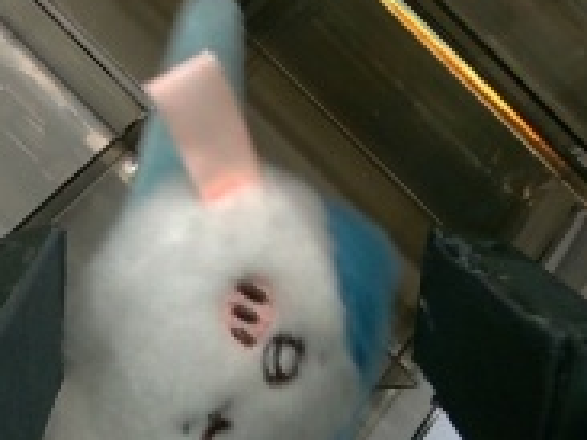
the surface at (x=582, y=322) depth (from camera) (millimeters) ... 74
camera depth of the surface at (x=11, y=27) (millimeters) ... 141
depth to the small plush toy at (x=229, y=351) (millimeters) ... 68
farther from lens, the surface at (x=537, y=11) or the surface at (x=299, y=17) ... surface at (x=299, y=17)
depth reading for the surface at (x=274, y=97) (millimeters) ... 160
